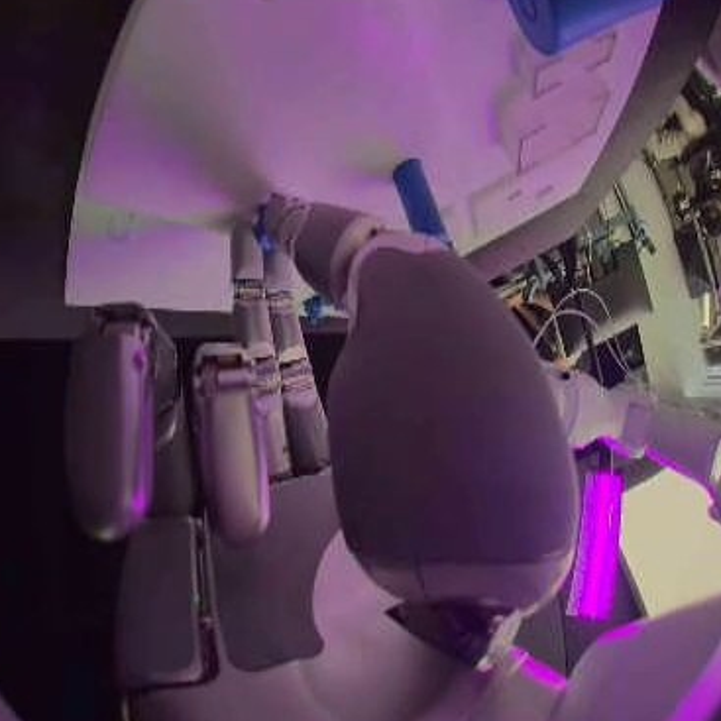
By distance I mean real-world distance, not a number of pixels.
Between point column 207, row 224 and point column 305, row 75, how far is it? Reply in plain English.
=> About 7.6 centimeters, straight-line.
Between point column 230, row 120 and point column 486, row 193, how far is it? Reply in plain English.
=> About 20.0 centimeters, straight-line.
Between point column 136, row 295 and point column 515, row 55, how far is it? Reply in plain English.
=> About 24.6 centimeters, straight-line.
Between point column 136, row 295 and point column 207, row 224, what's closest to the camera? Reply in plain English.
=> Point column 207, row 224, it seems.
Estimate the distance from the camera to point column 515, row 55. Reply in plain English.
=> 7.6 centimeters from the camera.
